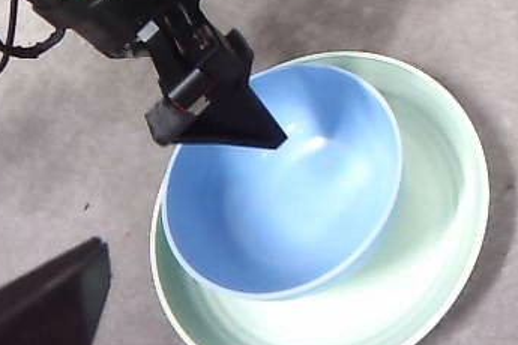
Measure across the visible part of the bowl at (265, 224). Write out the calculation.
Actual size ≈ 13.5 cm
Edges: (191, 275), (381, 97)
Size in pixels = √((381 − 191)² + (275 − 97)²) = 260 px
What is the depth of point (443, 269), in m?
0.362
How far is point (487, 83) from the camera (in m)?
0.417
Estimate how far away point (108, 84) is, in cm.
50.9
